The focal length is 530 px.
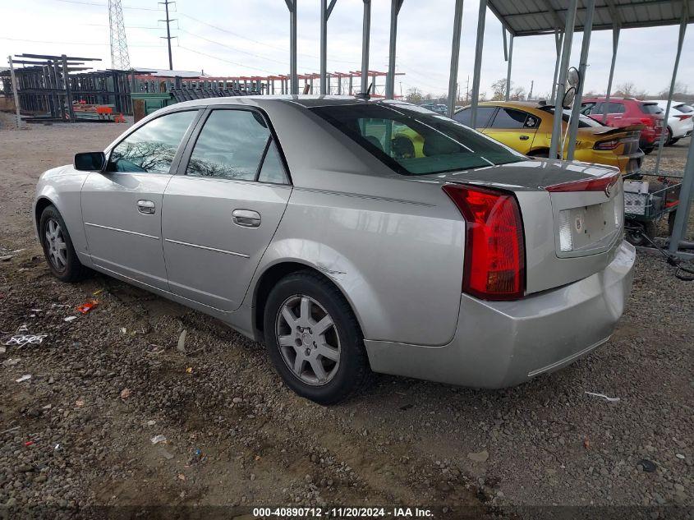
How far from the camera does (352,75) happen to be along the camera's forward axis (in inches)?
633

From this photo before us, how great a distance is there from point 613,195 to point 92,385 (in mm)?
2913

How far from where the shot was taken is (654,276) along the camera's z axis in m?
4.89

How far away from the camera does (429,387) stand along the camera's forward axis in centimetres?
296

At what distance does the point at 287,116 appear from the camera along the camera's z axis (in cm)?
284

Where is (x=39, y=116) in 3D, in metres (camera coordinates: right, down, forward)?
(-19.49, -9.12, 33.75)

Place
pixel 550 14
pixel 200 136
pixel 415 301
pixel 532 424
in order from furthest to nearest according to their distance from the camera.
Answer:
1. pixel 550 14
2. pixel 200 136
3. pixel 532 424
4. pixel 415 301

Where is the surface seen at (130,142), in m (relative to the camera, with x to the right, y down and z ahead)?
(-1.56, -0.85, 3.84)

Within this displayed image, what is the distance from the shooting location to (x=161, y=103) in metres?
16.3

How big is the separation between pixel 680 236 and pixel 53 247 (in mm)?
5964

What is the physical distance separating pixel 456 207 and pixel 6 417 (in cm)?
241

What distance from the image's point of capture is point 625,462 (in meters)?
2.30

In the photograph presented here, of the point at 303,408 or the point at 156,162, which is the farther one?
the point at 156,162

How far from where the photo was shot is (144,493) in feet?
7.03

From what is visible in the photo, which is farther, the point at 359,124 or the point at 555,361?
the point at 359,124

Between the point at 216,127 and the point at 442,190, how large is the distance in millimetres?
1633

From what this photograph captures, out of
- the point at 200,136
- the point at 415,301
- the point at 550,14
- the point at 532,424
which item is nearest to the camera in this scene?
the point at 415,301

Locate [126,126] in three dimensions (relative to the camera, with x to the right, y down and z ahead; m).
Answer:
(-11.28, -6.82, 27.27)

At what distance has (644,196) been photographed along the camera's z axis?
5.36 metres

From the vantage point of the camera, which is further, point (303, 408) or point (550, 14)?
point (550, 14)

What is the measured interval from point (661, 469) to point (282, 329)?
183 cm

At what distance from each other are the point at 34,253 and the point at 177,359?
10.6 ft

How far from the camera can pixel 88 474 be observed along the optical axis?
88.3 inches
